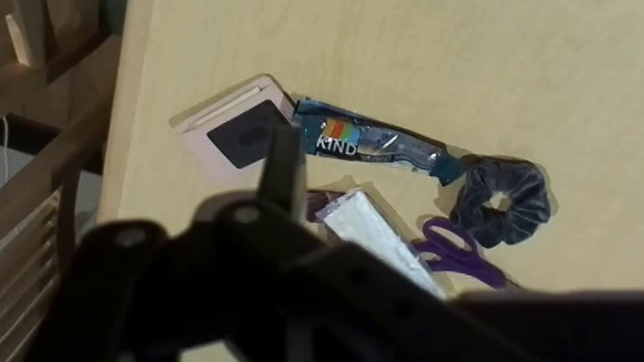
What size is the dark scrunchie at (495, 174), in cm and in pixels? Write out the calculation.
Physical size ≈ 8.7 cm
Opposite edges: (462, 187), (547, 220)
Size in pixels = sqrt((547 - 462)^2 + (220 - 187)^2) = 91 px
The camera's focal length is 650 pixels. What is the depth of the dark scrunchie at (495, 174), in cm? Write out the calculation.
Distance from the camera = focal length * physical size / size in pixels = 650 * 8.7 / 91 = 62.1 cm
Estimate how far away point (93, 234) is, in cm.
10.6
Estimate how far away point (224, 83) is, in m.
0.594
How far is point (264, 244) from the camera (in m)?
0.106
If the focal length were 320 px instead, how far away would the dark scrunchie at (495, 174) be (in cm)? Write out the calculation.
Distance from the camera = focal length * physical size / size in pixels = 320 * 8.7 / 91 = 30.6 cm
